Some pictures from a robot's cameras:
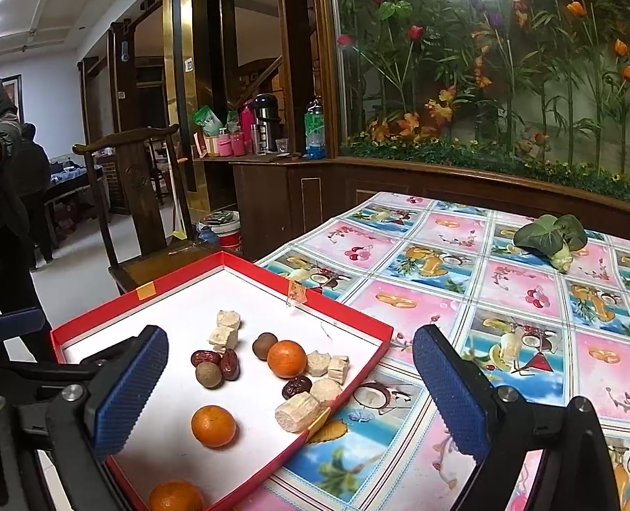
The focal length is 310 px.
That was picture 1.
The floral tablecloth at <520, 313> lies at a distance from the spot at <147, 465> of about 16 in.
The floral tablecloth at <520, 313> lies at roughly 13 in from the camera.
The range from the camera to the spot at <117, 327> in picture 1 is 12 in.
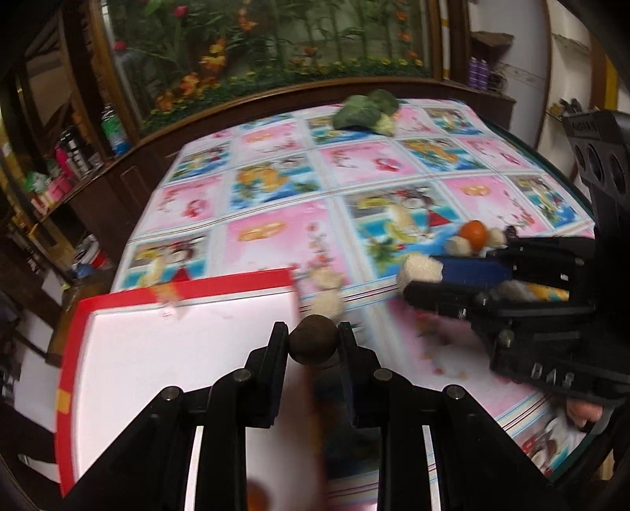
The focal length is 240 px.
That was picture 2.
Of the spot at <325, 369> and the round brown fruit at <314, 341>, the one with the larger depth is the spot at <325, 369>.
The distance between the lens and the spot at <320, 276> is 8 in.
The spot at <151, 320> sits 8 in from the camera.
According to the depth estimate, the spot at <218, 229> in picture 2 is 11 in from the camera.
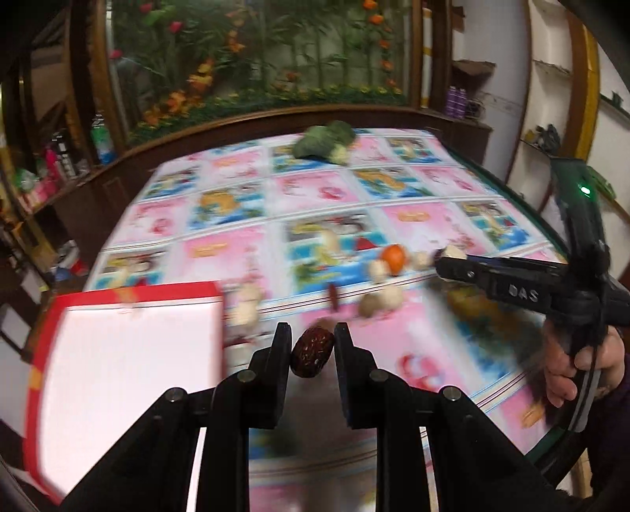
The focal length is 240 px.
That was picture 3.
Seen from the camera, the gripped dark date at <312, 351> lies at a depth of 4 in.
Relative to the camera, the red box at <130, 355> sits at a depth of 7 in.
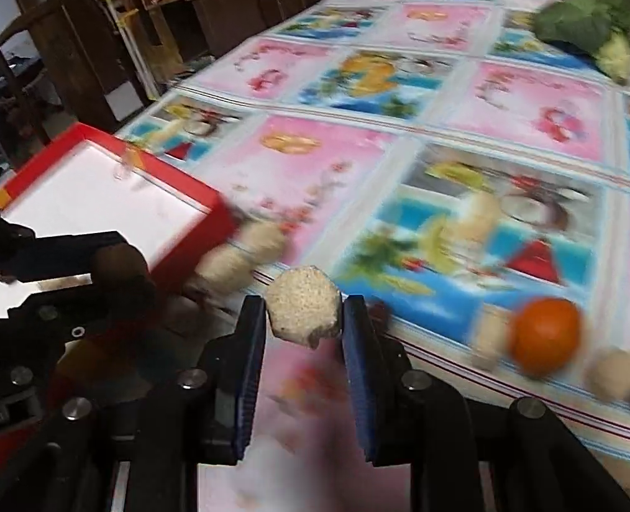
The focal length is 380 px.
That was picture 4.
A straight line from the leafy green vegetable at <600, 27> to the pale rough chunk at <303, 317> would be 14 in long.
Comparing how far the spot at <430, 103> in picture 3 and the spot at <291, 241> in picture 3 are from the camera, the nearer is the spot at <291, 241> in picture 3.
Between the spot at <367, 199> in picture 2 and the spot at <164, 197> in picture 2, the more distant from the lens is the spot at <164, 197> in picture 2.
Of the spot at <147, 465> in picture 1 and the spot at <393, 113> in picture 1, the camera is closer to the spot at <147, 465> in picture 1.
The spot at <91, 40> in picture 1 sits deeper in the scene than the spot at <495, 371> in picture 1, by 94 in.
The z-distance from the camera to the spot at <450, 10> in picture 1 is 38 in.
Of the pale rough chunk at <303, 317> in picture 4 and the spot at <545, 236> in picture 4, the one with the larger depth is the spot at <545, 236> in picture 4.
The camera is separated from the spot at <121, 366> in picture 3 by 7 in.
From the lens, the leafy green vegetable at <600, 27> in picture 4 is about 9 in away.
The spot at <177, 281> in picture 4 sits 8 in from the camera.
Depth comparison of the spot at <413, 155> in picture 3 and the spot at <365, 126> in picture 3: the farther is the spot at <365, 126> in picture 3.
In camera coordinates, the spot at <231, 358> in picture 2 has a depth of 7 in.
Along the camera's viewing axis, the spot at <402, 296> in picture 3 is 8 in out.
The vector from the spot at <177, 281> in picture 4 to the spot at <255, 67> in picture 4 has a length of 12 in.
